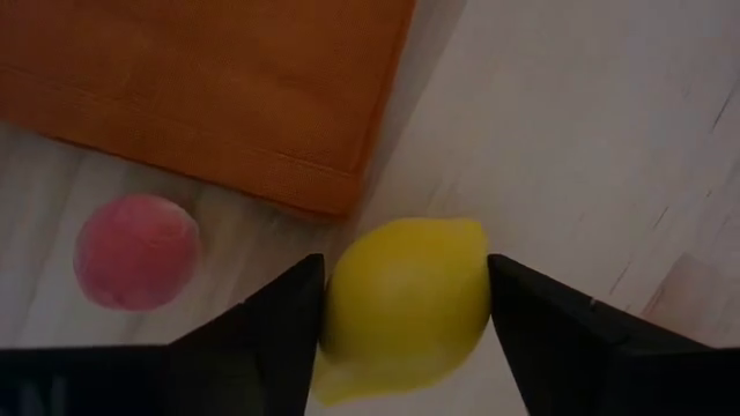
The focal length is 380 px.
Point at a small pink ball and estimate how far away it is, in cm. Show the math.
Pixel: (137, 238)
Edges: (129, 310), (144, 195)
Size in the image = √((144 - 129)² + (310 - 195)²) = 116 px
Physical size ≈ 3.1 cm
Depth = focal length × physical size / size in the image = 380 × 3.1 / 116 = 10.2 cm
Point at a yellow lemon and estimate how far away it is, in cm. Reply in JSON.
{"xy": [409, 292], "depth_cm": 8.2}
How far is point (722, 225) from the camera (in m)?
0.131
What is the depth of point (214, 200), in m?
0.116
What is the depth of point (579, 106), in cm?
12.2
